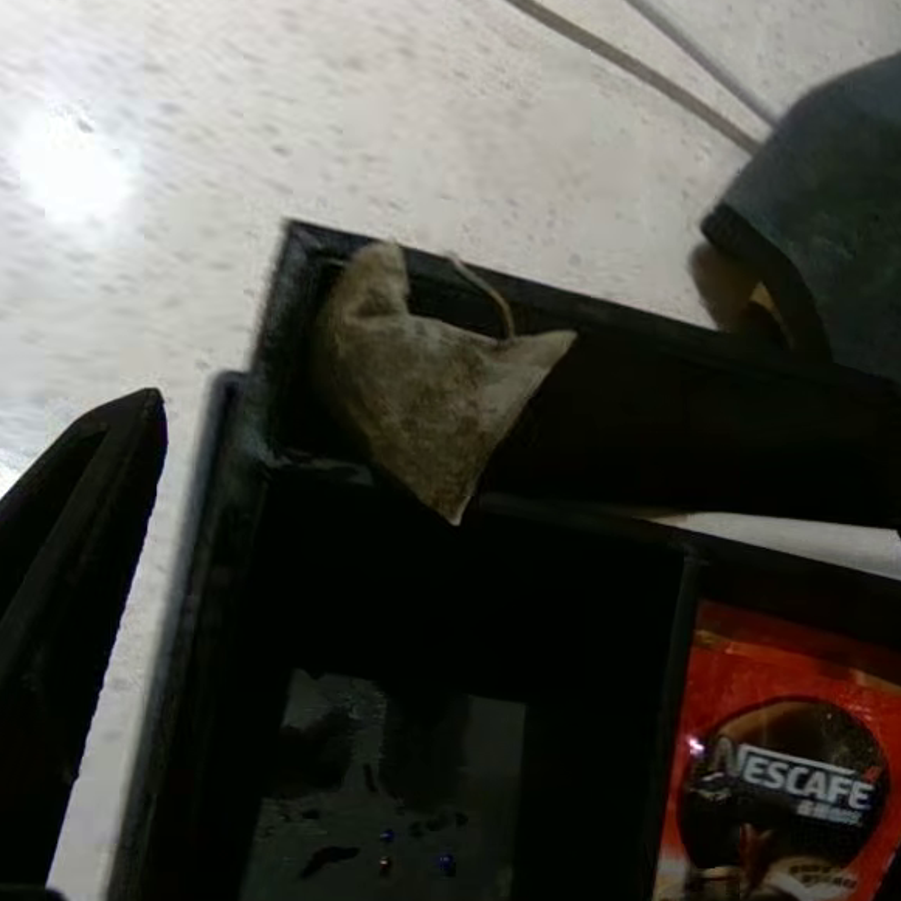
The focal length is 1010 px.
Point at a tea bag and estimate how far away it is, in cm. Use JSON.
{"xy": [425, 385], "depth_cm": 15.2}
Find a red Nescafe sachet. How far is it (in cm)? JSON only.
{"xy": [797, 816], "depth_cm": 20.0}
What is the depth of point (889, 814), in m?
0.202
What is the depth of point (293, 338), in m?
0.160
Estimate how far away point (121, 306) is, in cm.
24.7
